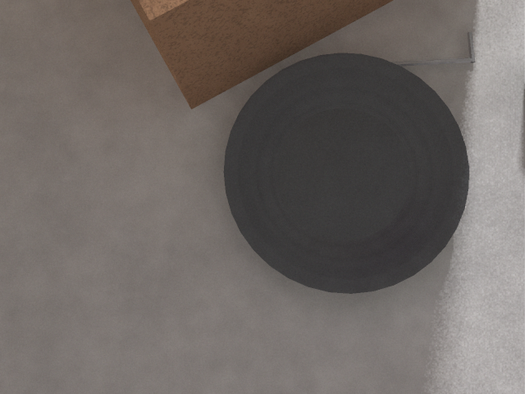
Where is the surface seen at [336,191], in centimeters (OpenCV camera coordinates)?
(6.3, -0.5, 47.6)

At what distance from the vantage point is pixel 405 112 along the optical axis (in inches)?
18.84

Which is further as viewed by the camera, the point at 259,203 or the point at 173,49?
the point at 259,203

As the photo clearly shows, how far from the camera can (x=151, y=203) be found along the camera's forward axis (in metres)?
0.482

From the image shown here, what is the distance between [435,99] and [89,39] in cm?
30.6

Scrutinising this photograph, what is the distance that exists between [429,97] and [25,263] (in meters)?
0.367

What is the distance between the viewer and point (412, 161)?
0.478 m

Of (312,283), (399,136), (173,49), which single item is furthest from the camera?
(399,136)

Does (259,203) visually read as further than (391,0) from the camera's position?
No

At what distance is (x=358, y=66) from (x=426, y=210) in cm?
13.3

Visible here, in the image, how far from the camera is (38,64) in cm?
50.2

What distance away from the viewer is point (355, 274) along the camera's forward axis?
0.454m

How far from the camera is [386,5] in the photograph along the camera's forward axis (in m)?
0.505

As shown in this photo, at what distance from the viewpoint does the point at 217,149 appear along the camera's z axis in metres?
0.488

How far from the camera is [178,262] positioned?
0.474 m

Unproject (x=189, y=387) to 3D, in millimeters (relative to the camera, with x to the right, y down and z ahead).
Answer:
(-60, 155, 459)

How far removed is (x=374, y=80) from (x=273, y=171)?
0.116 metres

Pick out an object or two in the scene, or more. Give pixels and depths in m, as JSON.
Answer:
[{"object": "plate", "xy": [346, 173], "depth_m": 0.479}]
